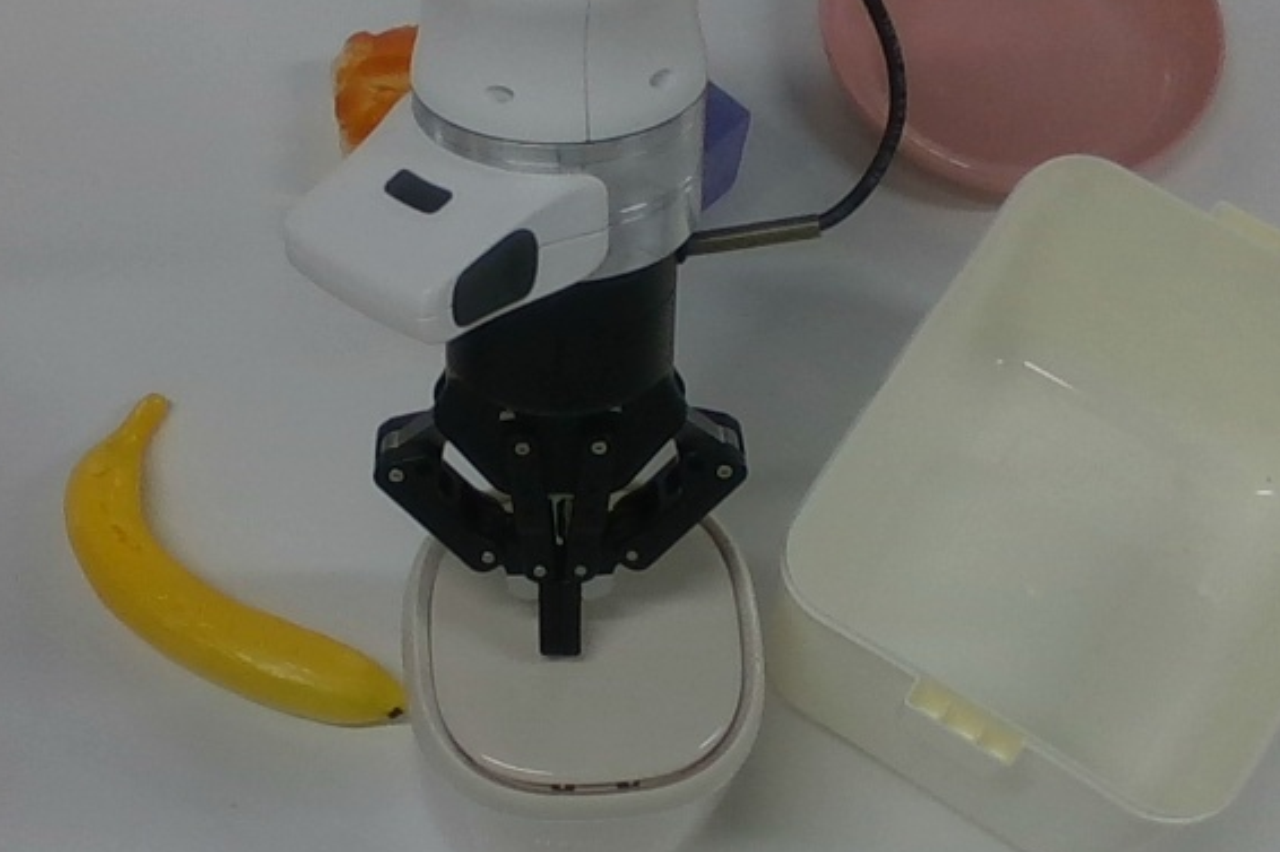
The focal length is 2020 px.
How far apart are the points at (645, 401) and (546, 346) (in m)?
0.057
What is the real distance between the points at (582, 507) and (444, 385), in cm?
6.2
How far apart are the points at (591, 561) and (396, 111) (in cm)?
18.3
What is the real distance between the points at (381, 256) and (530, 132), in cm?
5.5
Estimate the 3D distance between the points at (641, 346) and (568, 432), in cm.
5.3
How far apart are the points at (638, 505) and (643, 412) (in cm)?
5.7
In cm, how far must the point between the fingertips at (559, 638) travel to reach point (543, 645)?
1.4
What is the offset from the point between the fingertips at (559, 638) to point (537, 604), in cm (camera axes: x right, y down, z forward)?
-0.9, -1.4, -1.9
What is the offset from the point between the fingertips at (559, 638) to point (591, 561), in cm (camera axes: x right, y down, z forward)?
1.0, -3.0, -3.9
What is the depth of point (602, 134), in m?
0.567
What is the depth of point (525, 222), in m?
0.566
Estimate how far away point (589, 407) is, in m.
0.632
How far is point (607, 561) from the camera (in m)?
0.710
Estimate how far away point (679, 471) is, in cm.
68.2
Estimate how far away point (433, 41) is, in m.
0.575
